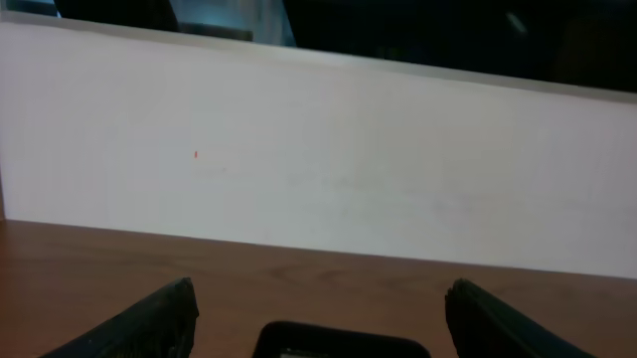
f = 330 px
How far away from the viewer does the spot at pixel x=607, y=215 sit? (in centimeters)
64 cm

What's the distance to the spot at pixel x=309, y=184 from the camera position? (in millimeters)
610 mm

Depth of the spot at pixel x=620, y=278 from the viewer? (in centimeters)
68 cm

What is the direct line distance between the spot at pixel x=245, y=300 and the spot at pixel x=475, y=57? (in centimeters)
57 cm

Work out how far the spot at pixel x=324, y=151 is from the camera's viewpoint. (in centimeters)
59 cm

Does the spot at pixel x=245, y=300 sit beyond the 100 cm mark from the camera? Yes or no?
No

